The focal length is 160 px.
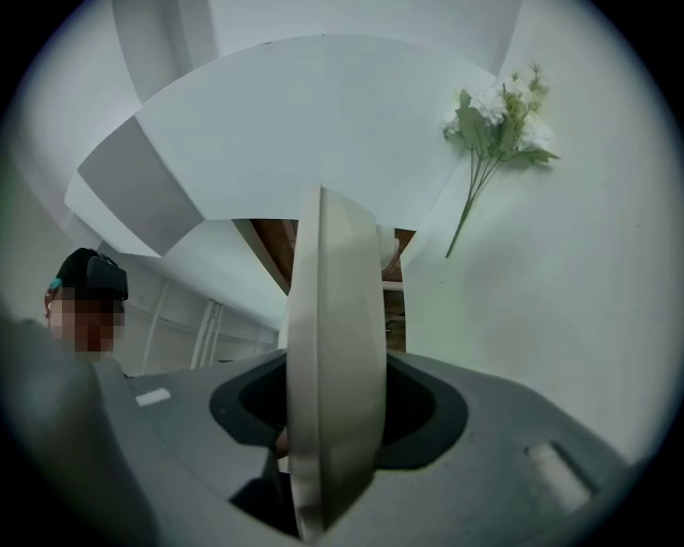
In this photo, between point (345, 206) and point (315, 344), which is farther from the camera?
point (345, 206)

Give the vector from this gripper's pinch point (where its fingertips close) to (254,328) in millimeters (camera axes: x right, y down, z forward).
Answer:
(-1917, 1261, 3059)

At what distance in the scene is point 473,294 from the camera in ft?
0.69

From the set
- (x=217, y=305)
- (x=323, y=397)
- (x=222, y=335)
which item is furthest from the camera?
(x=222, y=335)

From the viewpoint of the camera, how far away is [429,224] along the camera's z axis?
1.221 feet

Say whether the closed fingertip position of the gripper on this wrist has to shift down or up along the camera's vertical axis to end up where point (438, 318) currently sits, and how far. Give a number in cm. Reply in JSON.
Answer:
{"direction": "down", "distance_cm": 5.3}

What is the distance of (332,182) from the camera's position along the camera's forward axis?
321 millimetres

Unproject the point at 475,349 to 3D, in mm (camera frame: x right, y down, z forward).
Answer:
(201, 123, 187)

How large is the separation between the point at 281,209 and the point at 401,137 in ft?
1.07

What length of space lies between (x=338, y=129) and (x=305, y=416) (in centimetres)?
35.0

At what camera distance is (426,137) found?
21.1 cm

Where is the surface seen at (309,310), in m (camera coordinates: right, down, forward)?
(-0.018, 0.023, 0.085)

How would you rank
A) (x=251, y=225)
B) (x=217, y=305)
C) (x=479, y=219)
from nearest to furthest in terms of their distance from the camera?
(x=479, y=219), (x=251, y=225), (x=217, y=305)

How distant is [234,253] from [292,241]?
0.29 meters

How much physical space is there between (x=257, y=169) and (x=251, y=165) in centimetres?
1.5

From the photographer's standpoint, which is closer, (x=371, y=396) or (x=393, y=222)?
(x=371, y=396)

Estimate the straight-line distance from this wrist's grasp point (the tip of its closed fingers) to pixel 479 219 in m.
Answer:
0.28

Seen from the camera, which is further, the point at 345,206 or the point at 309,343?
the point at 345,206

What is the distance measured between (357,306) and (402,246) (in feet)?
2.71

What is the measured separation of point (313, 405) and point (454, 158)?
396 mm

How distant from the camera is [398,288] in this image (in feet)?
3.75

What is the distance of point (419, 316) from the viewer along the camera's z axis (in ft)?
1.28

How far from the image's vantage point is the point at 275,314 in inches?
71.87

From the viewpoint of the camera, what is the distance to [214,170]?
28.0 cm

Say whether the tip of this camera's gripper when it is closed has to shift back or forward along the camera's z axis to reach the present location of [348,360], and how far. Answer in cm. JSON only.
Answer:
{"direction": "back", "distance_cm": 2.6}

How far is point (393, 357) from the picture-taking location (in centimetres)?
8.5

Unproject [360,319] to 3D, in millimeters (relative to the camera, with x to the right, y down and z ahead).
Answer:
(11, 30, 91)
